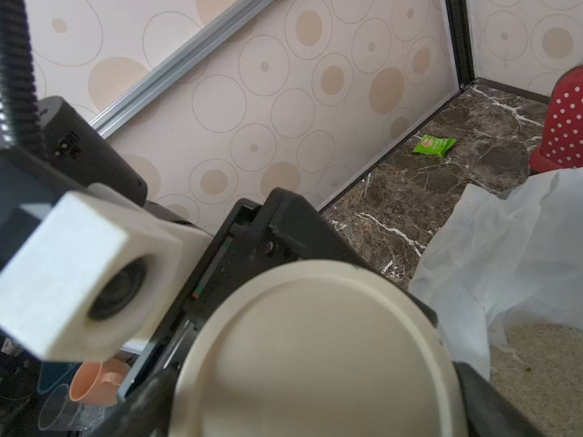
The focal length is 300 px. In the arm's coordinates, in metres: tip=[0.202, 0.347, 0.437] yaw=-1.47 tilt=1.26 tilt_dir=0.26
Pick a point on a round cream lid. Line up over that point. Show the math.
Round cream lid: pixel (319, 388)
Spot straight below the gripper: (315, 381)
Error right in the image ≈ 0.007 m
Error up in the image ≈ -0.005 m
Image right, in the arm's axes = (cos(yaw), sin(yaw)) = (cos(-1.47), sin(-1.47)) = (0.101, -0.995)
Image up, in the arm's axes = (-sin(yaw), cos(yaw)) = (0.995, 0.101)
Move = error right × image right + error up × image up = 0.007 × (0.101, -0.995) + (-0.005) × (0.995, 0.101) = (-0.004, -0.007) m
Goal = tip + move = (0.202, 0.347) + (-0.004, -0.007) = (0.198, 0.340) m
Distance to move = √((-0.004)² + (-0.007)²) = 0.008 m
Lined up before the move (within 0.02 m)? 0.008 < 0.02, so yes
